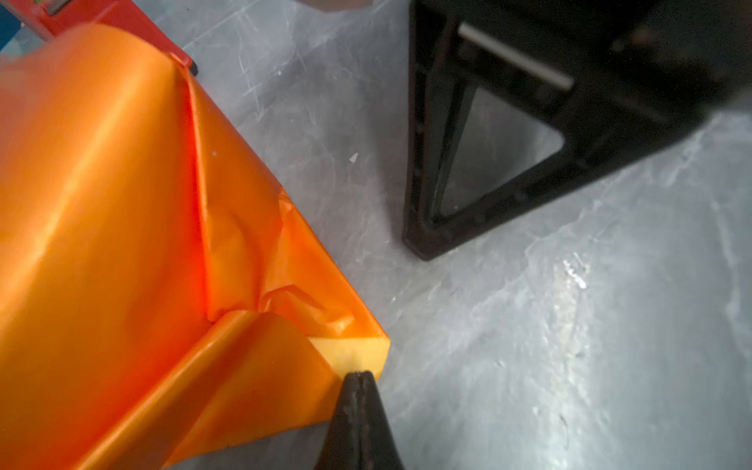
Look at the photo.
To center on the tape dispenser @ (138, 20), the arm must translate left.
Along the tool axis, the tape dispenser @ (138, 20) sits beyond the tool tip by 15 cm.
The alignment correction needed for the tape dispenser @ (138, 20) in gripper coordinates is 14 cm left and 13 cm up.
